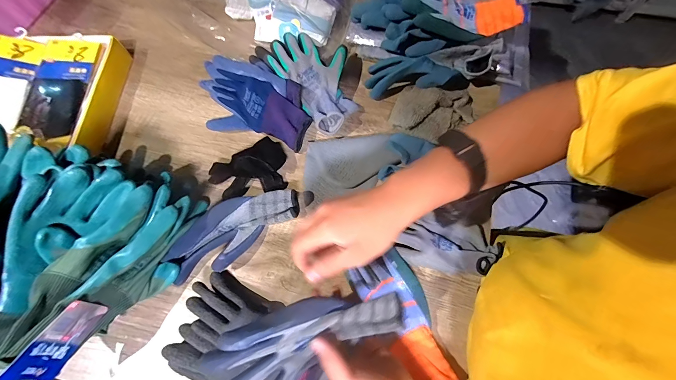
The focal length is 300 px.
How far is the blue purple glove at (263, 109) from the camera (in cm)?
52.6
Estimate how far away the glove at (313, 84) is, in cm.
54.6
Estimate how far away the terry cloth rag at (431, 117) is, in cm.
53.3
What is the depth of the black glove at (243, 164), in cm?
49.0
